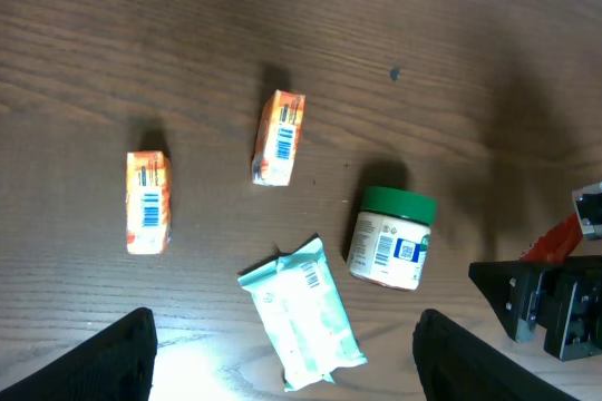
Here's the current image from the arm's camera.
> If this image were a map with north pointing up, which of the green-lidded jar or the packet near (291, 287) would lie further north? Answer in JSON.
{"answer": "the green-lidded jar"}
> To touch the packet near (291, 287) and then the green-lidded jar, should the gripper travel to the right or left? Answer in JSON.
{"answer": "right"}
> After img = np.flipud(img), which side of the green-lidded jar is the packet near (291, 287) on, left or right? Answer in JSON.
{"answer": "left"}
> Cutting away the image from the bottom up, is the packet near (291, 287) gone before the green-lidded jar? Answer in JSON.
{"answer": "yes"}
